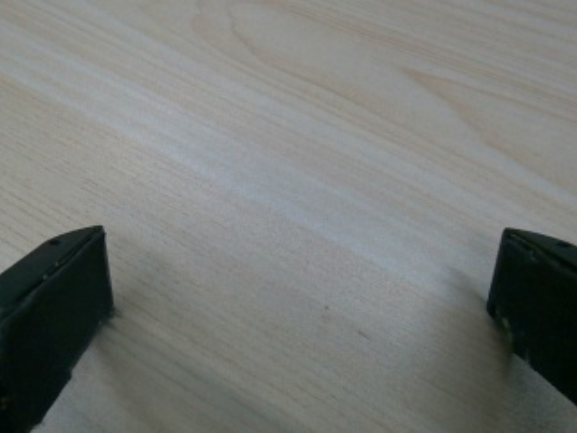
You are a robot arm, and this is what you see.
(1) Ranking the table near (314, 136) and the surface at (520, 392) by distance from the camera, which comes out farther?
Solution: the table near (314, 136)
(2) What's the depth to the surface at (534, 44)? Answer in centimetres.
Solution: roughly 14.6 centimetres
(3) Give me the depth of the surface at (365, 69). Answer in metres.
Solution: roughly 0.136 metres
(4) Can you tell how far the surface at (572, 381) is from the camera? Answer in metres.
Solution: roughly 0.069 metres
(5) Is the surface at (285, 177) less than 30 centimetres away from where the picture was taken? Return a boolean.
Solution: true
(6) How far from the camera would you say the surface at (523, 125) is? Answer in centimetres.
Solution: roughly 12.8 centimetres
